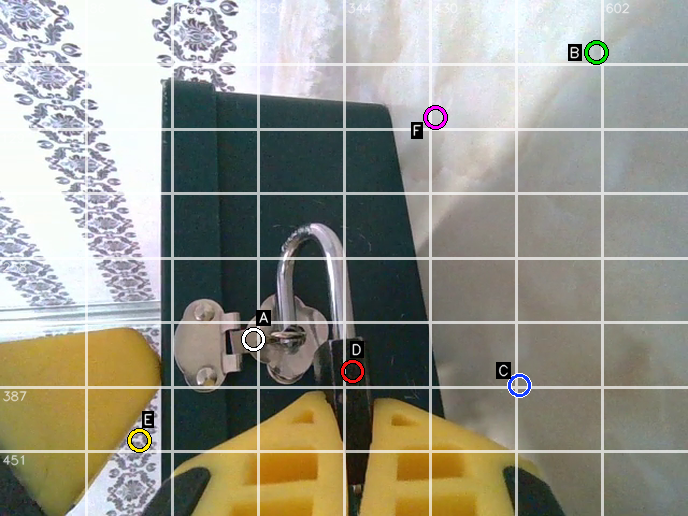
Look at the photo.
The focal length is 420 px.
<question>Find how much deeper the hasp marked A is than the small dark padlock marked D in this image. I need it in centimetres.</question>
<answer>2.9cm</answer>
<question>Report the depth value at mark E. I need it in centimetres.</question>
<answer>72.2cm</answer>
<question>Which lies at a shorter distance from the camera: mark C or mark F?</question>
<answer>mark C</answer>
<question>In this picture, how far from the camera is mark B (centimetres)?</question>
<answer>7.0cm</answer>
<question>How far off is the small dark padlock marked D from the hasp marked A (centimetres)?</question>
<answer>3.9cm</answer>
